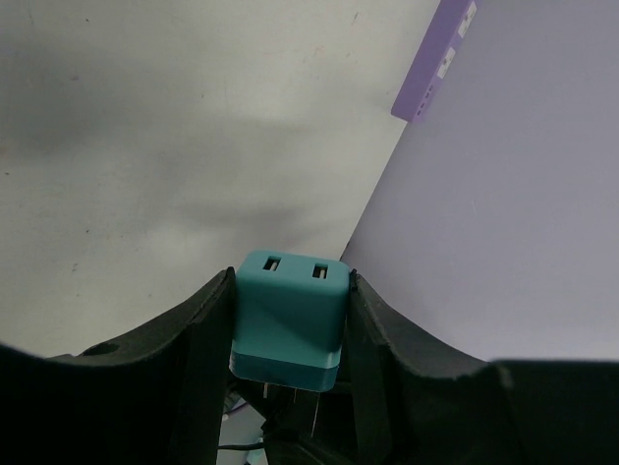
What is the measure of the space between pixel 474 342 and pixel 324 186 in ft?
1.34

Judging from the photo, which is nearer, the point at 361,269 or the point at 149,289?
the point at 149,289

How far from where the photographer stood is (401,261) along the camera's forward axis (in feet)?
2.24

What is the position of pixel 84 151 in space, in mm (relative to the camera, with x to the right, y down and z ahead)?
(-107, -38, 181)

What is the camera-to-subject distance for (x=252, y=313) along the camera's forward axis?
13.3 centimetres

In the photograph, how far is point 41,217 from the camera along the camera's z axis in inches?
7.11

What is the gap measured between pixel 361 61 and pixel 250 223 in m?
0.18

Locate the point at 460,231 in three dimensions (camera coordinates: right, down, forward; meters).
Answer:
(0.245, -0.002, 0.624)

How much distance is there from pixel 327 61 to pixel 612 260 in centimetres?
49.4

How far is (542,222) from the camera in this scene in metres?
0.56

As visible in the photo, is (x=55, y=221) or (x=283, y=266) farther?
(x=55, y=221)

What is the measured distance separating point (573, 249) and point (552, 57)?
0.27m

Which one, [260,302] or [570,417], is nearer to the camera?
[570,417]

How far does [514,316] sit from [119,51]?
2.078 feet

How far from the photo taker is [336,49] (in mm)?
310

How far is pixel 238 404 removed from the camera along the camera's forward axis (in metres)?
0.60

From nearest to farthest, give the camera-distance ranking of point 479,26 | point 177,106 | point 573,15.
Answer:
point 177,106, point 573,15, point 479,26

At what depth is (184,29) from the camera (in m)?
0.19

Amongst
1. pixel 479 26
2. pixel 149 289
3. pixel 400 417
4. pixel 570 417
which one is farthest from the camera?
pixel 479 26

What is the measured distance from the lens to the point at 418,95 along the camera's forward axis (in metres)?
0.46

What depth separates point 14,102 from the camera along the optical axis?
14.8 centimetres

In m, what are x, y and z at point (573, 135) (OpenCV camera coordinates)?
(0.365, -0.135, 0.527)

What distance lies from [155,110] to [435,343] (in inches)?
7.21
